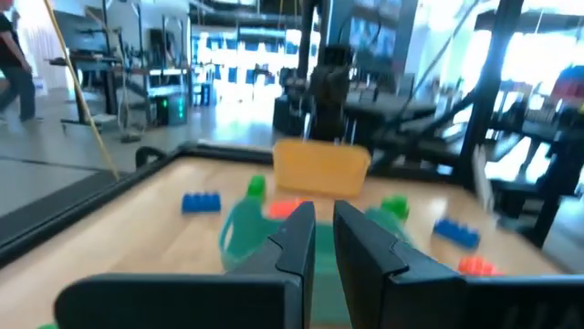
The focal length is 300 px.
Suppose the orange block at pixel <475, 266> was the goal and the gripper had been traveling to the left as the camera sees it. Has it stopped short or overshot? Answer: overshot
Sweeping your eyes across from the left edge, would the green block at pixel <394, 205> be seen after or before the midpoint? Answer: after
